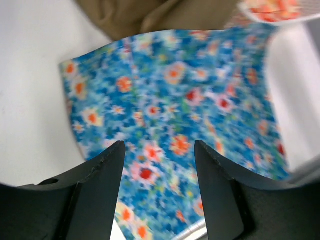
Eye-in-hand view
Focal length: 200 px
fingertip plane to the skirt at (175, 100) (mm): 176
the skirt at (175, 100) left or right of hand: right
